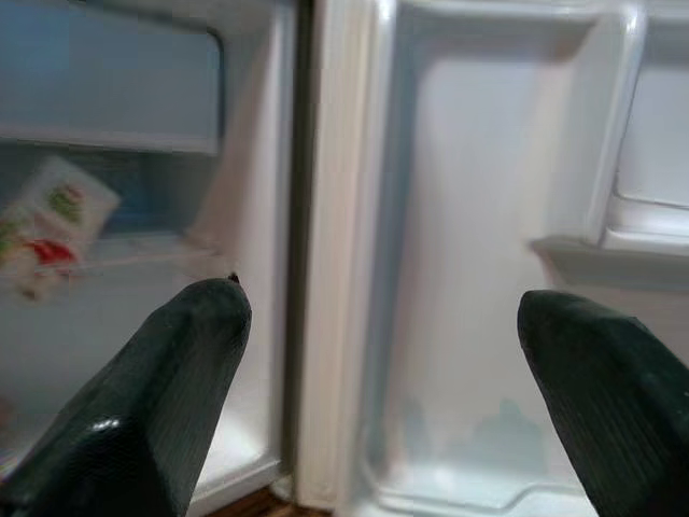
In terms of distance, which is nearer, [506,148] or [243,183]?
[506,148]

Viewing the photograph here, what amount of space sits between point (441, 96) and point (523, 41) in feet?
0.205

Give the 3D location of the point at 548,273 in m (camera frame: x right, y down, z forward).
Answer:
(0.149, 0.010, 0.326)

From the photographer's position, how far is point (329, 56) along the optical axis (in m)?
0.317

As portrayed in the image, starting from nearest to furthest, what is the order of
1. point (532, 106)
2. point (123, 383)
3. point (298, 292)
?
point (123, 383) → point (532, 106) → point (298, 292)

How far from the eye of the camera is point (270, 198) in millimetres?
384

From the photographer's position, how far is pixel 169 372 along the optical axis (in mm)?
64

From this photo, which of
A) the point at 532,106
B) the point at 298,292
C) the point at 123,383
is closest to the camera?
the point at 123,383

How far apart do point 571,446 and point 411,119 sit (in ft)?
0.897

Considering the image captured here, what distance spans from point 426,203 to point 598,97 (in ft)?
0.418

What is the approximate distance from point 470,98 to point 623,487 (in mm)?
290

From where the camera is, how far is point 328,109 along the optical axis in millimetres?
330

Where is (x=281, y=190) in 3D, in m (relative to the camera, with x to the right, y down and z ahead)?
(-0.057, -0.059, 0.377)

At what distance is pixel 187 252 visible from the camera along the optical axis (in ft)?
1.561

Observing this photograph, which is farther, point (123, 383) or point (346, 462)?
point (346, 462)

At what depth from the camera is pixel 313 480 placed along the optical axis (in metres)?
0.380

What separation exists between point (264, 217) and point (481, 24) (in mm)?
228

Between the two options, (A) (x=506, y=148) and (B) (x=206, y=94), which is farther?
(B) (x=206, y=94)

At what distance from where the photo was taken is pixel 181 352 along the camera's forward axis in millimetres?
68

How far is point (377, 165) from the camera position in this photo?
28.2 centimetres

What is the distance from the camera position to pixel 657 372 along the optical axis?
0.208 feet

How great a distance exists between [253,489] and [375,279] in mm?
256

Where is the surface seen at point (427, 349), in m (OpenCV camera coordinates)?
(0.065, 0.074, 0.358)
